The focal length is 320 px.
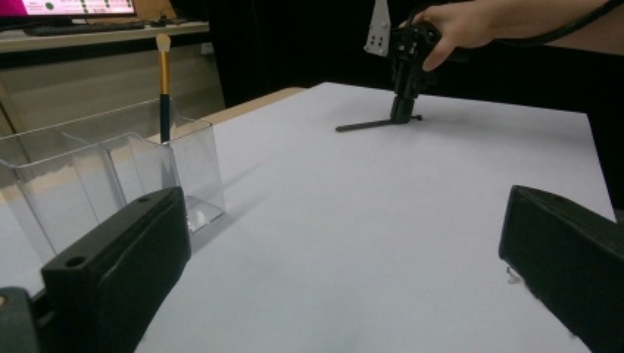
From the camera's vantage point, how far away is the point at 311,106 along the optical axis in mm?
593

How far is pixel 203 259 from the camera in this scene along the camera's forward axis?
9.69 inches

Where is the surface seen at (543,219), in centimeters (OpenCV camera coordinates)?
(5.3, 1.0, 7.3)

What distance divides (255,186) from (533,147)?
359mm

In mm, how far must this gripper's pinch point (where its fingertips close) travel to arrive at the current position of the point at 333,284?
129

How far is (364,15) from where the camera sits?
1.289 m

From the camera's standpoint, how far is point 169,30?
1.566 metres

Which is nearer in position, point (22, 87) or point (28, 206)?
point (28, 206)

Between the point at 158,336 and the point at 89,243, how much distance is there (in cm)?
15.9

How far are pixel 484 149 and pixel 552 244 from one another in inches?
15.18

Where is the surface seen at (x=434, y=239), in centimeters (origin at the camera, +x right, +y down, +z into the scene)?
(10.1, 5.2, 26.3)

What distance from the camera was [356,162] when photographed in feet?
1.274

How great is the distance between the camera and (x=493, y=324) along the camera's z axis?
0.194 meters

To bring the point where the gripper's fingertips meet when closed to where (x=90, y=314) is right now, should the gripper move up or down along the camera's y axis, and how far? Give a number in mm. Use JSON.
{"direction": "down", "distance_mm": 17}

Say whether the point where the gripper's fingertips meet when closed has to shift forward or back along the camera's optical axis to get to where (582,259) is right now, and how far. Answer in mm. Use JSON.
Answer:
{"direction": "back", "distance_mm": 50}

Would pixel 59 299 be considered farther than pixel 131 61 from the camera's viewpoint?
No

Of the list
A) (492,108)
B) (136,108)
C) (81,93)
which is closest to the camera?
(136,108)

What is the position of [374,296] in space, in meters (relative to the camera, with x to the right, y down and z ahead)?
(0.042, 0.081, 0.213)

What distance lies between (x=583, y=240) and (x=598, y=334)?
1.8cm

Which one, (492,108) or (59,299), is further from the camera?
(492,108)

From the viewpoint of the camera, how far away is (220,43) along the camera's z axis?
140.3 centimetres

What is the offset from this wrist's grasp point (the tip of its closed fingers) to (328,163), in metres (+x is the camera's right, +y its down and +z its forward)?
(0.010, -0.022, 0.274)

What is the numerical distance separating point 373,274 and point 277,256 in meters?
0.074

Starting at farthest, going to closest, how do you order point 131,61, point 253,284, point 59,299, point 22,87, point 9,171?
point 131,61
point 22,87
point 253,284
point 9,171
point 59,299

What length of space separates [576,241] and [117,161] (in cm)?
22.4

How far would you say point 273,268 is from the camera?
0.237 metres

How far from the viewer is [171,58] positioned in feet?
5.483
